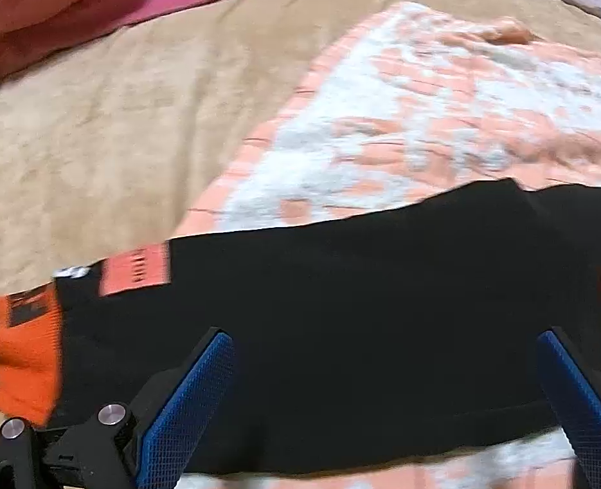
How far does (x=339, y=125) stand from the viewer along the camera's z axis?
0.931 ft

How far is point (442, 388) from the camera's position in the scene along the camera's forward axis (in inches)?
6.29

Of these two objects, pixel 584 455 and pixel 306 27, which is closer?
pixel 584 455

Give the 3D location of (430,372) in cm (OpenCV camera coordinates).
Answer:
(5.7, 5.9, 16.6)

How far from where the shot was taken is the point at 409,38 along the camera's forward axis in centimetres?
39.8

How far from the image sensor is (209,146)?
0.957ft

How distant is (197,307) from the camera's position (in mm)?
197

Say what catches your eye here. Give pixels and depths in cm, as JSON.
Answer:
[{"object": "blanket", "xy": [447, 127], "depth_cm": 27.5}]

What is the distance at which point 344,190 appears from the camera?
250mm

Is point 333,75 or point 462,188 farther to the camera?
point 333,75

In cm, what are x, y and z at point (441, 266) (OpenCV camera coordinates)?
(7.5, 1.2, 20.1)

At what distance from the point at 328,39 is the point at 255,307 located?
1.151ft

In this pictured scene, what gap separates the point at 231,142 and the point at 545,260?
9.18 inches

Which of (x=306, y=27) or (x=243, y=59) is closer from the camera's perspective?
(x=243, y=59)

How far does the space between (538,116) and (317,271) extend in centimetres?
27.7

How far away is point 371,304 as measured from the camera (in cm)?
19.2

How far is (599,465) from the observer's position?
0.183ft

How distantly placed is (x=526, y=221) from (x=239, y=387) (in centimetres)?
18.3
